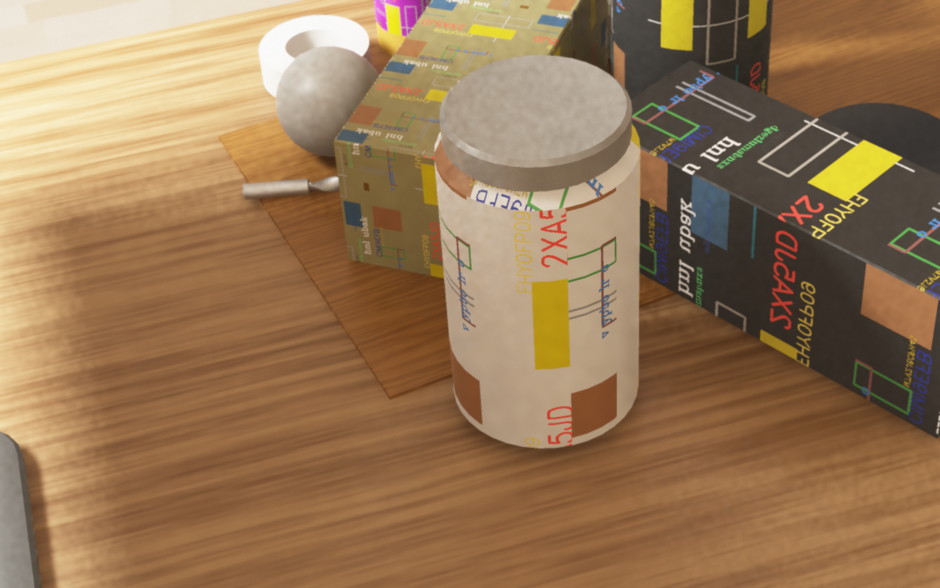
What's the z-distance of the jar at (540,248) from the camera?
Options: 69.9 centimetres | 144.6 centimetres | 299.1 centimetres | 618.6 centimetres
69.9 centimetres
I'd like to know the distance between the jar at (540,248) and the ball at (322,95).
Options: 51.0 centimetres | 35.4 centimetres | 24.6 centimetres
24.6 centimetres
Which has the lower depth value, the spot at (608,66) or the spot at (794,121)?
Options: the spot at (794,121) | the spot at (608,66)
the spot at (794,121)
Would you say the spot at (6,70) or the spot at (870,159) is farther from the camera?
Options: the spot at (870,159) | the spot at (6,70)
the spot at (6,70)
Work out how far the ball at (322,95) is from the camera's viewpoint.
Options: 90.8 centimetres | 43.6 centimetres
90.8 centimetres
